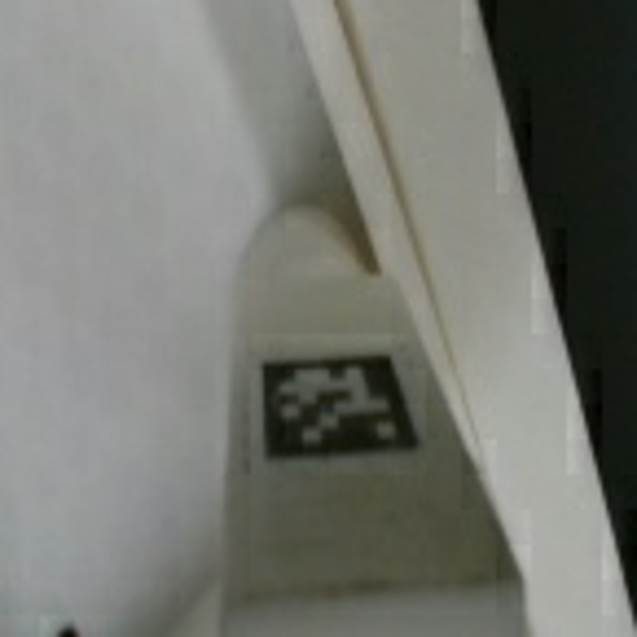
| nearest pick (the point at x=419, y=582, the point at x=511, y=54) | the point at x=419, y=582 |
| greater camera distance (the point at x=322, y=278, the point at x=485, y=560) | the point at x=322, y=278 |
| the point at x=256, y=68 camera range | 14.6cm |
